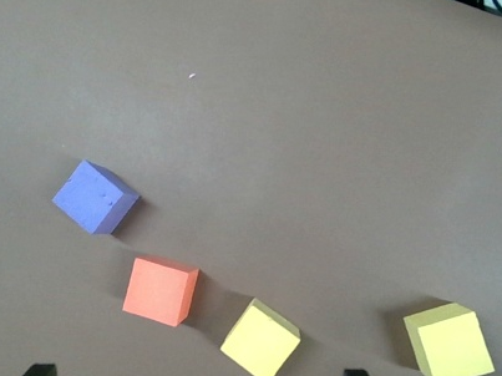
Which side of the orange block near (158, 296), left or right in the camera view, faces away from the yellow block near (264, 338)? Left.
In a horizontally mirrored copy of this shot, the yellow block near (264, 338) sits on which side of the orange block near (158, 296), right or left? Left.
